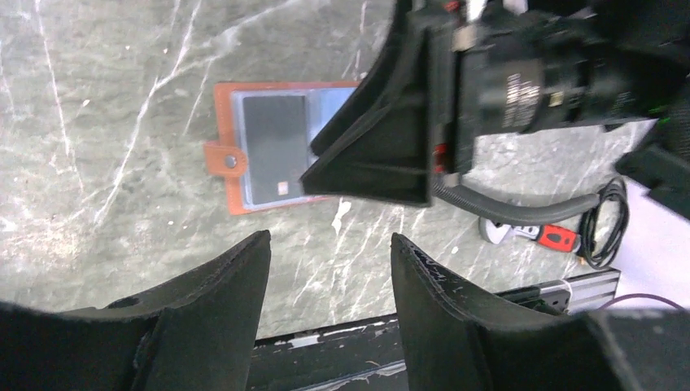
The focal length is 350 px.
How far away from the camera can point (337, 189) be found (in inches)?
8.50

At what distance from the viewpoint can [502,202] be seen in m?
0.427

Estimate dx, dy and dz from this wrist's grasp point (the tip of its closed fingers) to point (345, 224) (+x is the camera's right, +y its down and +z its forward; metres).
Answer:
(0.007, 0.009, 0.203)

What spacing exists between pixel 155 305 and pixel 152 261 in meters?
0.230

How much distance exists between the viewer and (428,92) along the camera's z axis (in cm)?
16.6

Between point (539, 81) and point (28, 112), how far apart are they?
0.980ft

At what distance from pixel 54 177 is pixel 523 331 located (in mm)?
287

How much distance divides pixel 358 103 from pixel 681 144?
0.549 ft

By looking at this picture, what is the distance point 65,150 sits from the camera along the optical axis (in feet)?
0.756

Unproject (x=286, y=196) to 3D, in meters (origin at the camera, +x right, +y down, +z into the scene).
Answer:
(-0.050, -0.001, 0.302)

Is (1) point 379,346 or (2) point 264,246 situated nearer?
(2) point 264,246

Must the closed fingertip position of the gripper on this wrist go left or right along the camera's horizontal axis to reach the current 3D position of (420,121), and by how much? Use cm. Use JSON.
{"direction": "right", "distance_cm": 4.5}

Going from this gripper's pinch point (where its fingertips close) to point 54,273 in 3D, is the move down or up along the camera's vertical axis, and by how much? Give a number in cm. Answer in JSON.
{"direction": "down", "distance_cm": 3.5}

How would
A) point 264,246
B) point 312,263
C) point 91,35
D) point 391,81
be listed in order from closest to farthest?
1. point 264,246
2. point 391,81
3. point 91,35
4. point 312,263

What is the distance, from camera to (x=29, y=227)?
0.231 meters

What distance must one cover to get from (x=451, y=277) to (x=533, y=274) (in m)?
0.530

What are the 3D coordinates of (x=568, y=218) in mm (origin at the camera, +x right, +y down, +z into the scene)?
(323, 30, 502)

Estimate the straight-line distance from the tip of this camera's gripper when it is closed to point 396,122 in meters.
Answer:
0.073

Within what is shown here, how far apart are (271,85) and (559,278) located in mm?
566

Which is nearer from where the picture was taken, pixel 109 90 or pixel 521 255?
pixel 109 90

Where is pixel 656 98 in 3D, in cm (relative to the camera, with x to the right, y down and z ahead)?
(16.0, -5.1, 17.8)

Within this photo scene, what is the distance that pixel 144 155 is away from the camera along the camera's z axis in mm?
253

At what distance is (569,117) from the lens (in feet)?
0.619

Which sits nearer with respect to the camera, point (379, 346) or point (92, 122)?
point (92, 122)

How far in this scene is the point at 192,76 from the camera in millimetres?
257

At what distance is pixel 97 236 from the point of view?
0.250 meters

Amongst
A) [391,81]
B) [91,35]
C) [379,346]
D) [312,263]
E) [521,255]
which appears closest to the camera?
[391,81]
